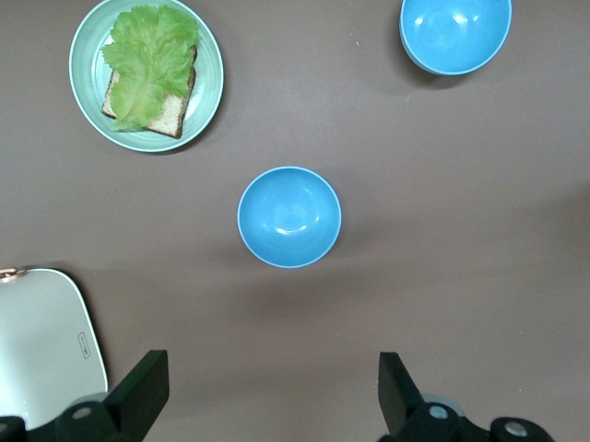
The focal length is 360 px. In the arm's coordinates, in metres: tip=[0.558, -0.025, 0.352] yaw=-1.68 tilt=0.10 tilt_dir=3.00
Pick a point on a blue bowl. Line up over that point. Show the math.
Blue bowl: at (289, 214)
Spot straight below the gripper: (291, 223)
Offset right in the image ≈ -0.001 m
Offset up in the image ≈ 0.013 m
Image right, in the arm's axes = (cos(yaw), sin(yaw)) = (cos(-1.68), sin(-1.68)) = (-0.109, -0.994)
Image up, in the arm's axes = (-sin(yaw), cos(yaw)) = (0.994, -0.109)
Move = offset right × image right + offset up × image up = -0.001 × (-0.109, -0.994) + 0.013 × (0.994, -0.109) = (0.013, 0.000) m
Goal = tip + move = (0.558, -0.025) + (0.013, 0.000) = (0.571, -0.025) m
Length of the move = √(0.013² + 0.000²) = 0.013 m
Lined up before the move (within 0.02 m)? 0.013 < 0.02, so yes
